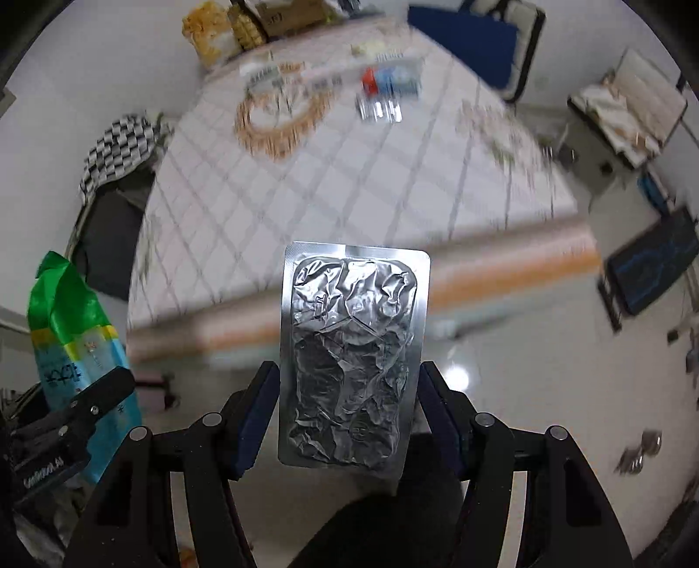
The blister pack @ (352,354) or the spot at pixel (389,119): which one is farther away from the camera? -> It would be the spot at pixel (389,119).
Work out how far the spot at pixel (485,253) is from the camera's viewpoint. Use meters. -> Estimated at 0.228 m.
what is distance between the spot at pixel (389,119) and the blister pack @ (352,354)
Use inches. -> It comes to 13.1 in.
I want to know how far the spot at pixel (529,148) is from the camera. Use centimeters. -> 24.3 cm, roughly.
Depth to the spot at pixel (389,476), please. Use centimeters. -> I'd estimate 9.8 cm.
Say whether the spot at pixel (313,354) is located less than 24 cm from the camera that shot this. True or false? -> true
